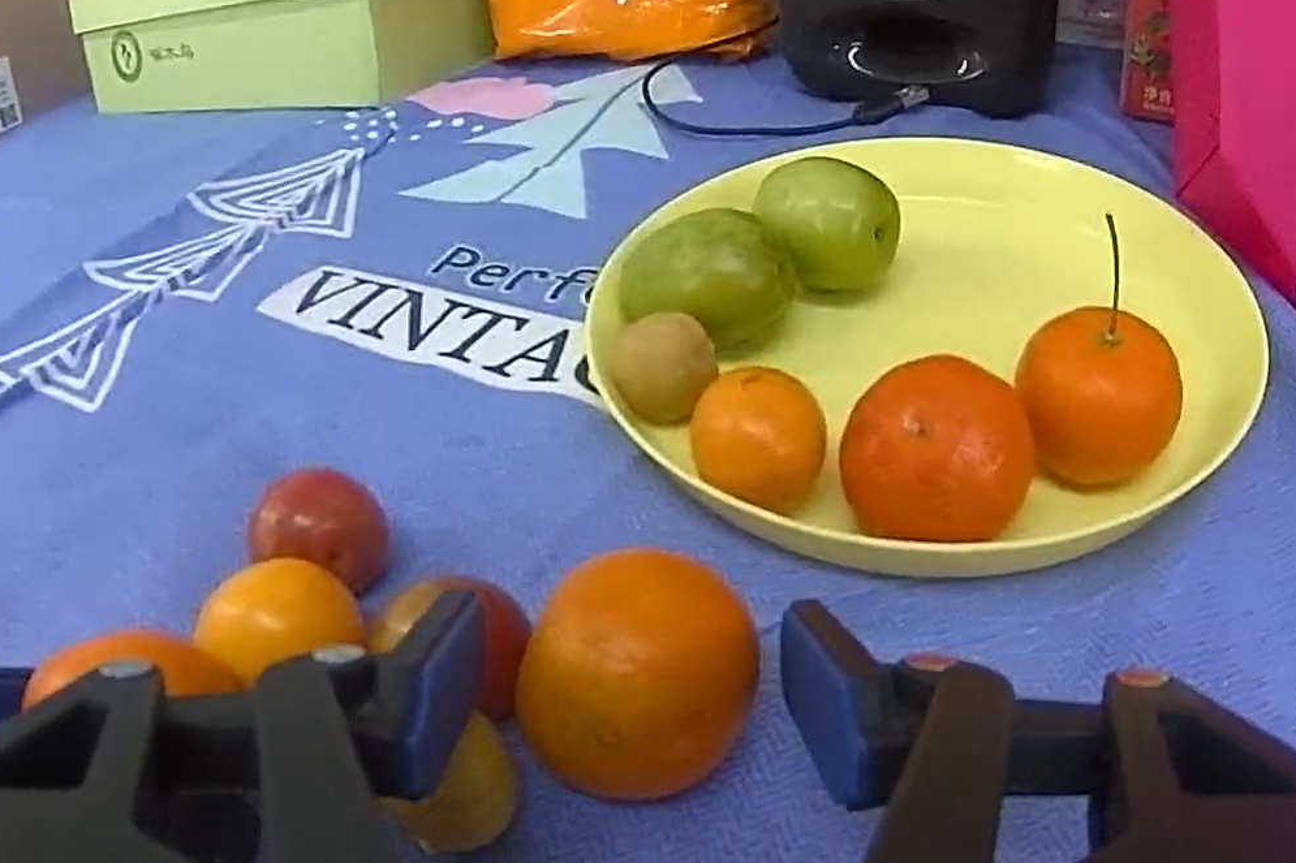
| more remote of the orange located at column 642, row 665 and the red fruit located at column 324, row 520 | the red fruit |
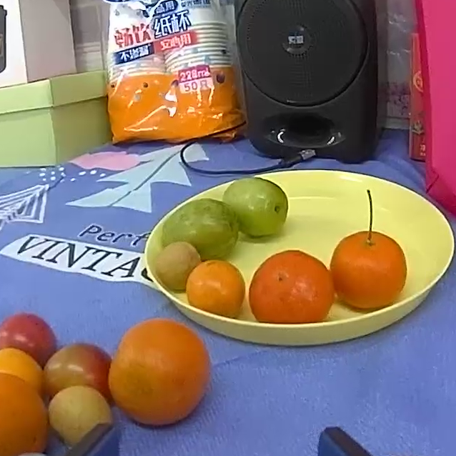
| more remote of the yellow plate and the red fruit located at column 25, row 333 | the yellow plate |
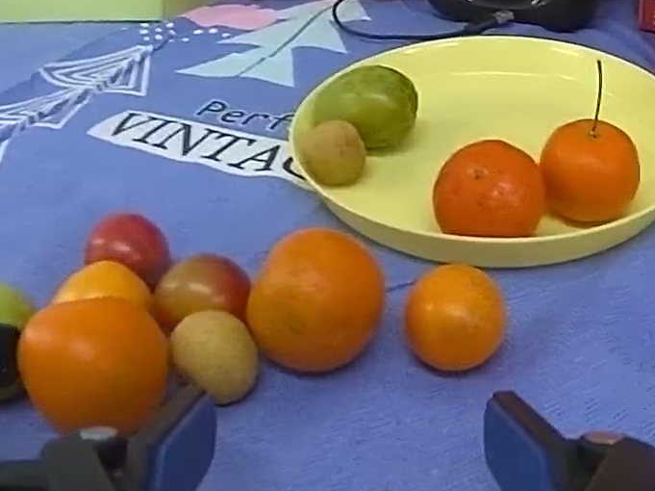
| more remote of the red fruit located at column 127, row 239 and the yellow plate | the yellow plate |
